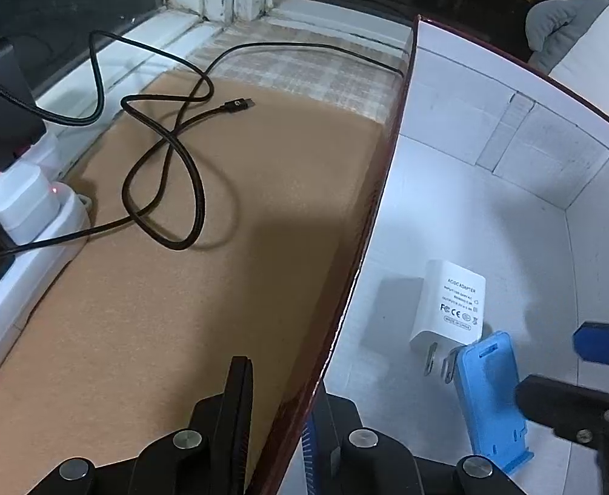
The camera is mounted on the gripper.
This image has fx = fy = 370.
Roughly how far is the surface at column 34, row 37 from the surface at column 145, row 434 in the actual scene? 29.0 centimetres.
I'd like to know which is nearer the camera: the surface at column 448, row 8 or the surface at column 34, row 37. The surface at column 34, row 37.
Which is further off, the surface at column 337, row 368 or the surface at column 502, row 123? The surface at column 502, row 123.
How far is the surface at column 56, row 57 from me, looking through this camera? 23.1 centimetres.
Using depth, how far is the surface at column 337, row 368 from the surface at column 502, row 123? 21.3 centimetres.
